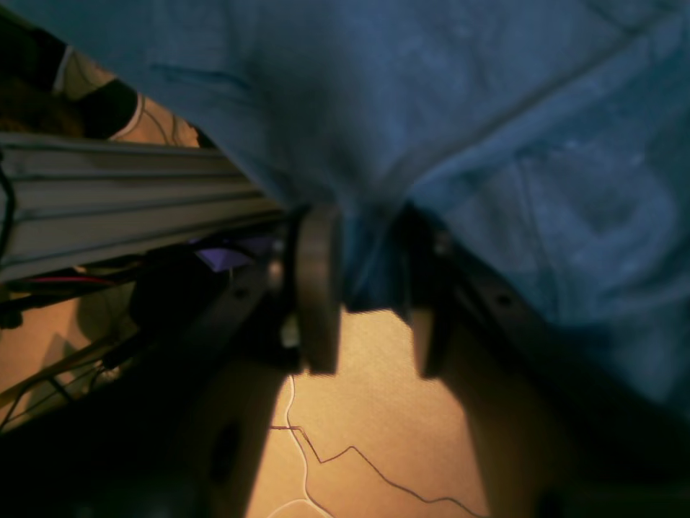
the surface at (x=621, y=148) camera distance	0.104 m
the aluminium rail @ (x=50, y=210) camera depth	0.226 m
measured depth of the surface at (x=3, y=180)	0.207 m
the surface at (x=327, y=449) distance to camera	1.093 m
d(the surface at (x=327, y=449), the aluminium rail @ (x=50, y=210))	1.035 m
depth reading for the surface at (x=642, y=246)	0.104 m
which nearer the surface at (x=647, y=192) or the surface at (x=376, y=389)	The surface at (x=647, y=192)
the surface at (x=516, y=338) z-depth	0.066 m
